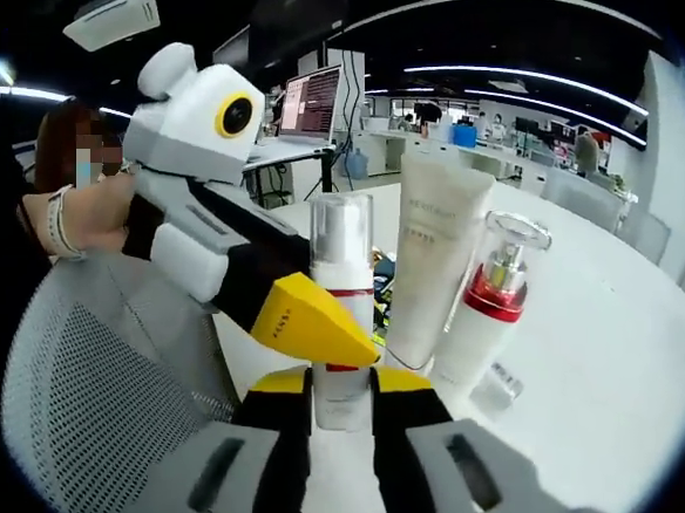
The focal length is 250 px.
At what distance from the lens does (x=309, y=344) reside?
0.275ft

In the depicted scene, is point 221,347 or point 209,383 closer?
point 209,383

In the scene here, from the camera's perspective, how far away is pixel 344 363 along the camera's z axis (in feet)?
0.290

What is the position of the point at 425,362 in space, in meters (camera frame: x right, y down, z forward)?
(0.065, 0.084, 0.174)

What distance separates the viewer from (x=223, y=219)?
0.130 metres

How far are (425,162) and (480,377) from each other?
150 millimetres

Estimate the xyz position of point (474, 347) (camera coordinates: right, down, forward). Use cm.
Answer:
(7.8, 5.4, 12.4)

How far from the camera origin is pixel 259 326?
8.0cm

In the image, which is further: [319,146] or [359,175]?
[359,175]

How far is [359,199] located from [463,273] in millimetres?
74

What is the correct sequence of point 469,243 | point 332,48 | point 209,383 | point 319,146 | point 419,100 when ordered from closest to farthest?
point 469,243, point 209,383, point 319,146, point 332,48, point 419,100

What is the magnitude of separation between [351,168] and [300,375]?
11.830ft

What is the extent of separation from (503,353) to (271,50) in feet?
3.099

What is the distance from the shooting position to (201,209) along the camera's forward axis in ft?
0.313

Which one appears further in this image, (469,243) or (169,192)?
(469,243)

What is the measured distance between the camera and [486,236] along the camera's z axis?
0.353 ft

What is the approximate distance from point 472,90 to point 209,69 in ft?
21.096

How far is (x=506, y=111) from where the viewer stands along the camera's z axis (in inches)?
153.19

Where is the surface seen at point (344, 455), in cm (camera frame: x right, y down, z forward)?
(0.1, 15.2, 14.3)

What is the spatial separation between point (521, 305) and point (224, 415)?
241 millimetres

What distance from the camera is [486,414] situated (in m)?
0.159

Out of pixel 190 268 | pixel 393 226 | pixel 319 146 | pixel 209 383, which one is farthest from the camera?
pixel 319 146

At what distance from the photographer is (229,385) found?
0.200 m
